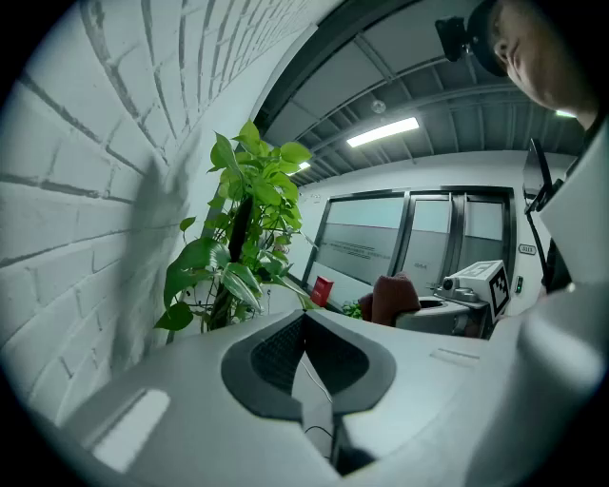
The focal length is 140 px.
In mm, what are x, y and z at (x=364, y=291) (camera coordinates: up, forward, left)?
(-949, 2561, -1168)

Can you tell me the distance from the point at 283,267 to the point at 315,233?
3507 mm

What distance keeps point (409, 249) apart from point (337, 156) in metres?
2.545

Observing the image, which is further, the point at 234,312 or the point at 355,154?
the point at 355,154

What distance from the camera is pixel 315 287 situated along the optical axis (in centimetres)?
320.8

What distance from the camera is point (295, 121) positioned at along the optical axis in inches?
77.84

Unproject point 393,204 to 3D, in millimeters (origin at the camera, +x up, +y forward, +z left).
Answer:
(742, 2473, -1728)

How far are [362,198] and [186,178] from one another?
3.215 m

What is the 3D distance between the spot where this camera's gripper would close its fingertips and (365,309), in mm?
96

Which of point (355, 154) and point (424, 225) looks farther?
point (355, 154)

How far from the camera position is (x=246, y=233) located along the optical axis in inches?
25.02

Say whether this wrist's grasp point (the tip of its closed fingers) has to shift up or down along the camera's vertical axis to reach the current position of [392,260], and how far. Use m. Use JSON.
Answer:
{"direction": "down", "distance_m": 0.253}

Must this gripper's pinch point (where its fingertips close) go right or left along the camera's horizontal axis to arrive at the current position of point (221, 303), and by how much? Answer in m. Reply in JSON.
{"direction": "left", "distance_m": 0.391}

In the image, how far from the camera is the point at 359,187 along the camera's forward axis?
3150 millimetres

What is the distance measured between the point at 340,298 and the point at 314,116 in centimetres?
340.8

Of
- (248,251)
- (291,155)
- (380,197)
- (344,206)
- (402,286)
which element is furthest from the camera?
(344,206)

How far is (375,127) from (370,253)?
2.177 metres

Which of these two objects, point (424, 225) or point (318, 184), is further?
point (318, 184)

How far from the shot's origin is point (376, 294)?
0.148 m

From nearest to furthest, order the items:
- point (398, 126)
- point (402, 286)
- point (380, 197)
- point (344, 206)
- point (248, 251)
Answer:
1. point (402, 286)
2. point (248, 251)
3. point (398, 126)
4. point (380, 197)
5. point (344, 206)

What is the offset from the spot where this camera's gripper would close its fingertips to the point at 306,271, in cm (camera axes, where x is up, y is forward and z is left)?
(-74.3, 373.2, -6.7)

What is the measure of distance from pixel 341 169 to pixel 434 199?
2.403 m

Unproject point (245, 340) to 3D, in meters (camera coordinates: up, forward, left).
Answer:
(-0.047, 0.058, 0.028)

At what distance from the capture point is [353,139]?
205.0 cm

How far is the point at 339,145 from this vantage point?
2.618m

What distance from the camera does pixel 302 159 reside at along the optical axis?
64.3 centimetres

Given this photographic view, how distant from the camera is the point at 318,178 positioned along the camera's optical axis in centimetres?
434.5
